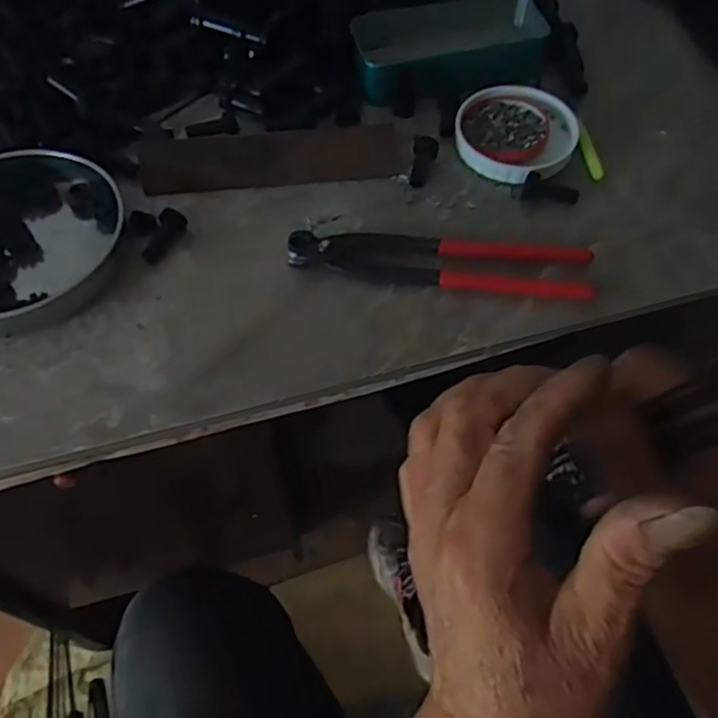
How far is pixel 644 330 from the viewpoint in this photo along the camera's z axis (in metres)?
0.793

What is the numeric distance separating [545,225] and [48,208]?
0.358m

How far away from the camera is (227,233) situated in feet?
1.522

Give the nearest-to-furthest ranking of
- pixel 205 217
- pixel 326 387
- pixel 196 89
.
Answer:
pixel 326 387
pixel 205 217
pixel 196 89

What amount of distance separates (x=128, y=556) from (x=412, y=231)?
64.9 cm

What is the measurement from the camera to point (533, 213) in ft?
1.580

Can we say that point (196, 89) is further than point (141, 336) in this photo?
Yes

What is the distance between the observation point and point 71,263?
1.501ft

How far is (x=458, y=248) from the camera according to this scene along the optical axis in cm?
44.8

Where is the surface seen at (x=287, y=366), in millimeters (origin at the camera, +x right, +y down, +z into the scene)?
(-44, 4, 406)

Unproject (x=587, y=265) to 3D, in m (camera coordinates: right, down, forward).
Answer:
(0.153, -0.063, 0.443)

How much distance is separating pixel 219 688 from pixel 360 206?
0.353 metres

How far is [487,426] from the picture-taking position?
0.230m

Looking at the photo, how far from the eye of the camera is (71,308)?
16.59 inches

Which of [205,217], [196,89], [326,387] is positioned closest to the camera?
[326,387]

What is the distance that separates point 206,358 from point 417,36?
0.349 meters

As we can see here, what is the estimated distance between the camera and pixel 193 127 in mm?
507

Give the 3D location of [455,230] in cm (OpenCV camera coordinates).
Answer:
(6.7, -9.0, 46.3)

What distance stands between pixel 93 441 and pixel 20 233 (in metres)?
0.188

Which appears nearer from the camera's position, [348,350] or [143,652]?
[348,350]

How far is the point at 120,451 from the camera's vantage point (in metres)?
0.386

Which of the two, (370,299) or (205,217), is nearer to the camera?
(370,299)

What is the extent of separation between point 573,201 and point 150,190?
0.306m
